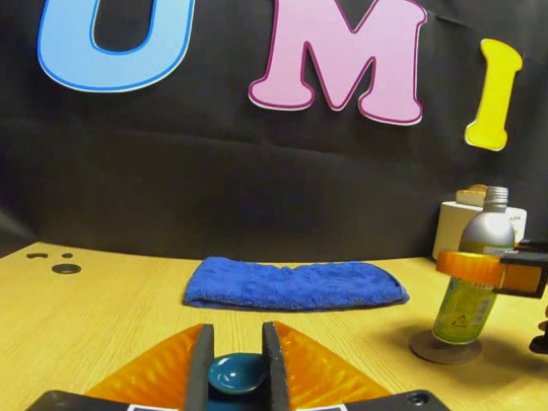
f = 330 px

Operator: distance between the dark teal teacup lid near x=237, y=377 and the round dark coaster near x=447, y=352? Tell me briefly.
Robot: Straight line: 31.6 cm.
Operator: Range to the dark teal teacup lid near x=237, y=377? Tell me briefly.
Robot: About 10.5 cm from the camera.
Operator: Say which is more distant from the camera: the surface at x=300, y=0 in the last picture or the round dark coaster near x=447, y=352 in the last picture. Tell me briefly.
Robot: The surface at x=300, y=0 in the last picture, by depth.
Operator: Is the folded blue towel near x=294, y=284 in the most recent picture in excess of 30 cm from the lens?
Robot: yes
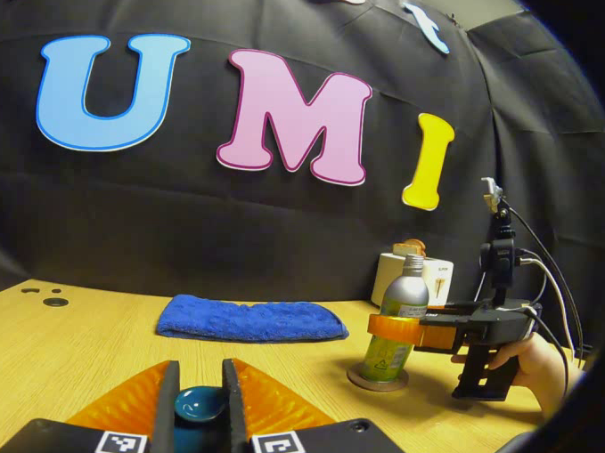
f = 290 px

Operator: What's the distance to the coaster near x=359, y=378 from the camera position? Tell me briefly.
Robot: 33.8 cm from the camera.
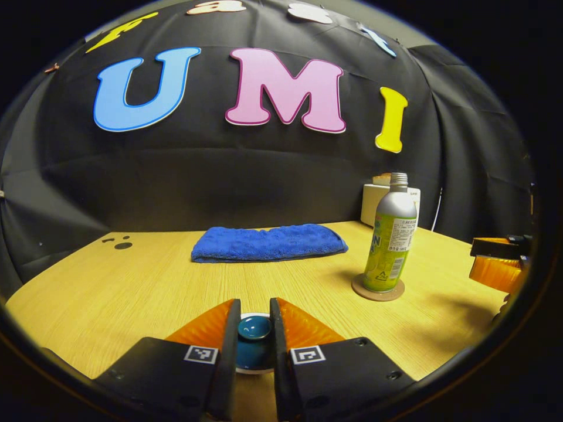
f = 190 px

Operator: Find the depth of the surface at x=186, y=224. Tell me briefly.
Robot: About 49.8 cm from the camera.
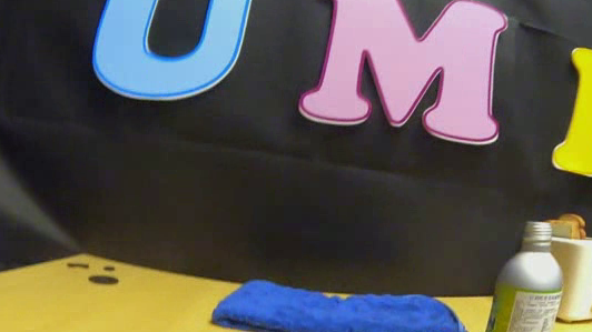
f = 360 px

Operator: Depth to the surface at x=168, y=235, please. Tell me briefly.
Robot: Depth: 60.2 cm.
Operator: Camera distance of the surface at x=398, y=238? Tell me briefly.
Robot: 58.9 cm or so.
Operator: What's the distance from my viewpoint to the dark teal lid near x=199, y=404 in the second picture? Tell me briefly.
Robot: About 9.2 cm.
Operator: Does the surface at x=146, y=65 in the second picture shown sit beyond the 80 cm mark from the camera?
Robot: no
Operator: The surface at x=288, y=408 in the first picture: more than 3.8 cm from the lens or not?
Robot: yes
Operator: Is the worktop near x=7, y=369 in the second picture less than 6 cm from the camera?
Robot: no
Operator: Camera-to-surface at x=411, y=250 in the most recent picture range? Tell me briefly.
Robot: That's 58.8 cm.
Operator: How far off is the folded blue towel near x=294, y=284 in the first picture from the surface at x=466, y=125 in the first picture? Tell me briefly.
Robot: That's roughly 55.0 cm.
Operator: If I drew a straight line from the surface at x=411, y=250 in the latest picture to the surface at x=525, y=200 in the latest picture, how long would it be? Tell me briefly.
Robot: Roughly 25.4 cm.
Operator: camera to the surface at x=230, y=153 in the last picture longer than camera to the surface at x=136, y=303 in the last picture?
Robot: yes
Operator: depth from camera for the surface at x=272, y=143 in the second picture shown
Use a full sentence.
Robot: The surface at x=272, y=143 in the second picture shown sits about 58.4 cm away.
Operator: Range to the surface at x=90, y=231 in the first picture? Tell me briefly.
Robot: Its depth is about 55.8 cm.
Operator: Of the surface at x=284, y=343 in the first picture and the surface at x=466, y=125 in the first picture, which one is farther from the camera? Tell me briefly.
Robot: It's the surface at x=466, y=125 in the first picture.
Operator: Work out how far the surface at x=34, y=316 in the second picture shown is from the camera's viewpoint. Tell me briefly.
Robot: 29.9 cm or so.
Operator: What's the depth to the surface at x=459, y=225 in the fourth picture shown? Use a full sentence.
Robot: The surface at x=459, y=225 in the fourth picture shown sits about 58.5 cm away.
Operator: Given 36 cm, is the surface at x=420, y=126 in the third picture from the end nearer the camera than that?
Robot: no
